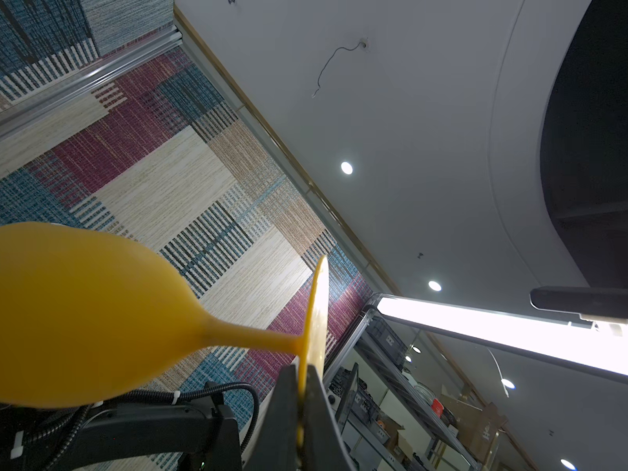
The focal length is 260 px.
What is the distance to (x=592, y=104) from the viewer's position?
1.186m

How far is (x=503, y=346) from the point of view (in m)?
0.550

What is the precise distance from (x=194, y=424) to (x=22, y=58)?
2.377 ft

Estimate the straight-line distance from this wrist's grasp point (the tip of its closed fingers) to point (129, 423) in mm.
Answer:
353

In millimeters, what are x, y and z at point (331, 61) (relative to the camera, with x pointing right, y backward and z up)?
(113, -1765, 1101)

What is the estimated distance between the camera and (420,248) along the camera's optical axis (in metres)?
2.462

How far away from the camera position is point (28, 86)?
1.787 ft

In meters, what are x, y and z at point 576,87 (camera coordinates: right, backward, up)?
(1.117, -1.173, 0.591)

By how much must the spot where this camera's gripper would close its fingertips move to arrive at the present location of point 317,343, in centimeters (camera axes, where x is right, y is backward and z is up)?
(0.6, -0.8, 0.9)

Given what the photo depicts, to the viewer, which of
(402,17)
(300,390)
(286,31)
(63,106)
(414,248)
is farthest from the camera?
(414,248)

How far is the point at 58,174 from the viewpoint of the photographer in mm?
599

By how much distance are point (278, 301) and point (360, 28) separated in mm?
1512

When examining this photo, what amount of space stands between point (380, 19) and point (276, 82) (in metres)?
1.103

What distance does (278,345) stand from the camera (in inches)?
3.77

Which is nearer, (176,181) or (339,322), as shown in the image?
(176,181)

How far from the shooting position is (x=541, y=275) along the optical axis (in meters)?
1.843

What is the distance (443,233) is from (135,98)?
2.125 metres

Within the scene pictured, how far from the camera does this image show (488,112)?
138.3cm

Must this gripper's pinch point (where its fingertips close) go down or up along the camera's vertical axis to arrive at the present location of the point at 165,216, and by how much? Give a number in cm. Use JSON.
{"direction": "up", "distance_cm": 9.5}

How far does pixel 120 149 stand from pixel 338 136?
1.776 meters

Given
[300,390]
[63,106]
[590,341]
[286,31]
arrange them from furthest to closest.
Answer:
[286,31] > [63,106] > [590,341] > [300,390]

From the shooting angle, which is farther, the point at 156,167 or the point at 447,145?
the point at 447,145

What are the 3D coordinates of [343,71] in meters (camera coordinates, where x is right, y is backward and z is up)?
(0.190, -1.755, 1.029)

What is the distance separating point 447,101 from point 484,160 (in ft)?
1.277

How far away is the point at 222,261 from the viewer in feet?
2.433

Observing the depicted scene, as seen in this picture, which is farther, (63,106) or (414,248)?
(414,248)

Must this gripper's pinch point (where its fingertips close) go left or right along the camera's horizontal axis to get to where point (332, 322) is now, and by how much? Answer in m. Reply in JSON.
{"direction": "right", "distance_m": 0.063}
